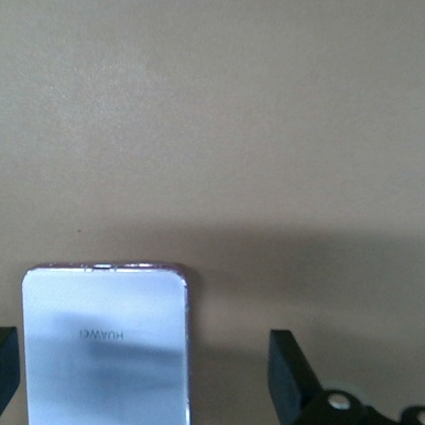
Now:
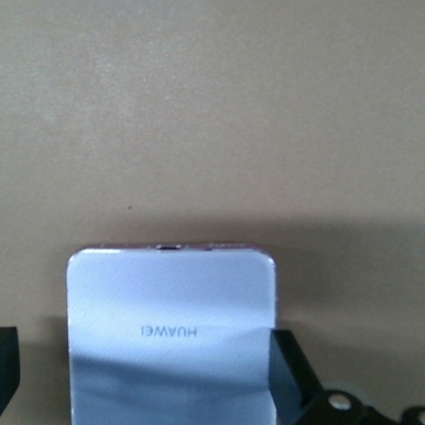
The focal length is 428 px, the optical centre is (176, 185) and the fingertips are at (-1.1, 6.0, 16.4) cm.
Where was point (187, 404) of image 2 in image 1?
[117, 393]
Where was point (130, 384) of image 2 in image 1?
[72, 376]
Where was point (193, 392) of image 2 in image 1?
[121, 384]
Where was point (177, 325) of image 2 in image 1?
[108, 329]
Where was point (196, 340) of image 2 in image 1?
[123, 342]
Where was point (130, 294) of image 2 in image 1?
[70, 304]
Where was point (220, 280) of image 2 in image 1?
[141, 294]
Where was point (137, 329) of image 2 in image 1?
[76, 333]
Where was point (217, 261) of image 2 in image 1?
[139, 279]
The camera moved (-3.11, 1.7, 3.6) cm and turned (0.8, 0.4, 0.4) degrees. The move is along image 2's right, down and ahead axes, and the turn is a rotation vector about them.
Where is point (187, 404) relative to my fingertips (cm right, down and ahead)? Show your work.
Same point in image 1: (117, 393)
Lens distortion: small
Corrected for the turn = (117, 393) rotated by (-0.8, -0.4, -0.4) degrees = (115, 401)
Shift in x = 115 - 187 = -72 px
Pixels from centre = 115 - 176 = -61 px
Depth = (focal length * move right - pixels from centre * move ahead) / shift = (428 * (-3.11) - (-61) * 3.6) / (-72) = (-1331.08 - (-219.6)) / (-72) = -1111.48 / (-72) = 15.4 cm
Right of the camera = (x - centre x) * depth / focal length = (187 - 176) * 15.4 / 428 = 0.4 cm
Down from the camera = (y - centre y) * depth / focal length = (404 - 185) * 15.4 / 428 = 7.9 cm
Offset = (right, down, depth) - fingertips = (0.4, 7.9, 15.4) - (-1.1, 6.0, 16.4) = (1.5, 1.9, -1.0) cm
Between the fingers? no
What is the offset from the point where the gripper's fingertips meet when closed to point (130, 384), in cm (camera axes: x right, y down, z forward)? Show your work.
Same point in image 1: (72, 376)
Lens distortion: small
Corrected for the turn = (72, 376) rotated by (-0.8, -0.4, -0.4) degrees = (70, 384)
Shift in x = 70 - 130 = -60 px
Pixels from centre = 70 - 176 = -106 px
Depth = (focal length * move right - pixels from centre * move ahead) / shift = (428 * (-3.11) - (-106) * 3.6) / (-60) = (-1331.08 - (-381.6)) / (-60) = -949.48 / (-60) = 15.8 cm
Right of the camera = (x - centre x) * depth / focal length = (130 - 176) * 15.8 / 428 = -1.7 cm
Down from the camera = (y - centre y) * depth / focal length = (384 - 185) * 15.8 / 428 = 7.3 cm
Offset = (right, down, depth) - fingertips = (-1.7, 7.3, 15.8) - (-1.1, 6.0, 16.4) = (-0.6, 1.3, -0.6) cm
Between the fingers? maybe
